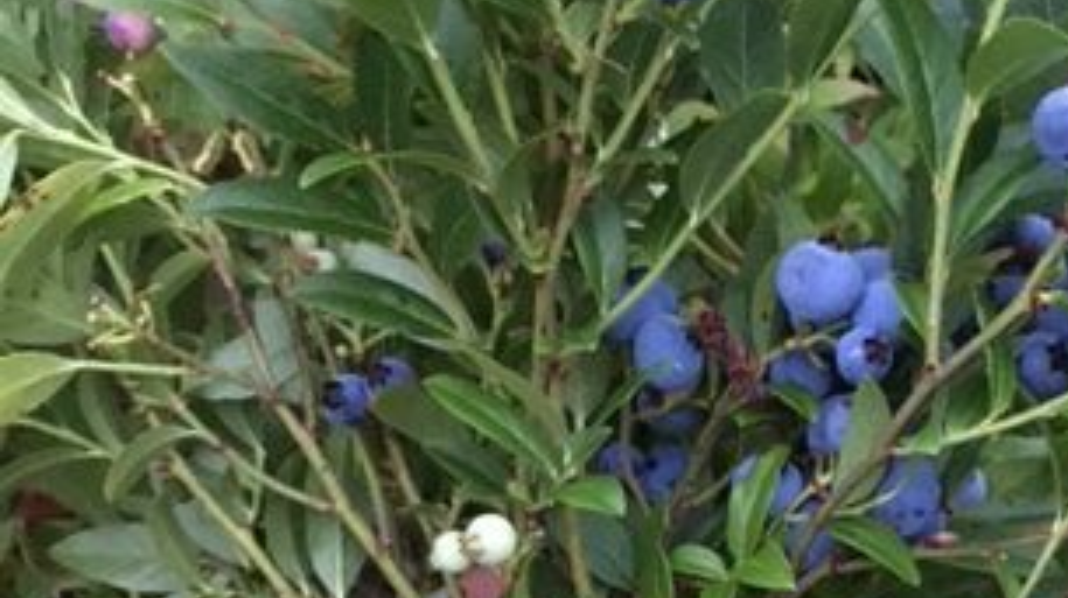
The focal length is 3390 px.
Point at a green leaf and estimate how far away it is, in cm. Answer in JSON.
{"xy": [288, 208], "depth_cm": 45.2}
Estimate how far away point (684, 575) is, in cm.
47.8
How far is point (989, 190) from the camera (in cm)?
45.1
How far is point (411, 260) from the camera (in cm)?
46.8
